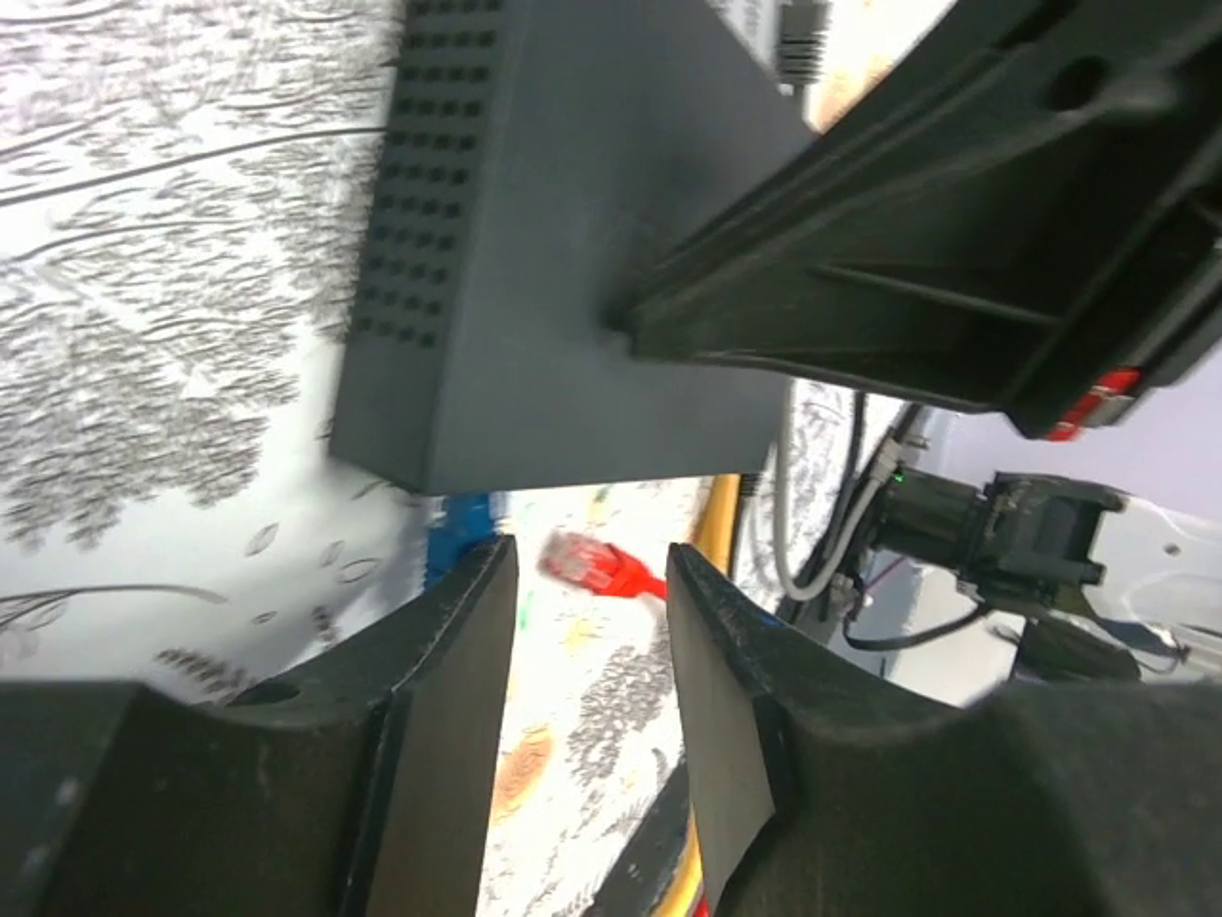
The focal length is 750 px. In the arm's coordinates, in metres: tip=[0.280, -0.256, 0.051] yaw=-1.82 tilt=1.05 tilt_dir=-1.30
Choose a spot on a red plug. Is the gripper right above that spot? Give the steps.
Red plug: pixel (583, 562)
Going straight down, the gripper lands at: (466, 512)
Offset right in the picture: about 0.031 m
Offset up in the picture: about -0.025 m
Picture right, in the arm's axes = (cos(yaw), sin(yaw)) = (cos(-1.82), sin(-1.82)) = (-0.247, -0.969)
Picture up, in the arm's axes = (-sin(yaw), cos(yaw)) = (0.969, -0.247)
Move = offset right * picture right + offset up * picture up = 0.031 * (-0.247, -0.969) + (-0.025) * (0.969, -0.247) = (-0.032, -0.024) m
Target = tip + move = (0.280, -0.256) + (-0.032, -0.024) = (0.248, -0.280) m
Length of the move = sqrt((-0.032)^2 + (-0.024)^2) = 0.040 m
Lined up (within 0.02 m)? 0.040 >= 0.02, so no
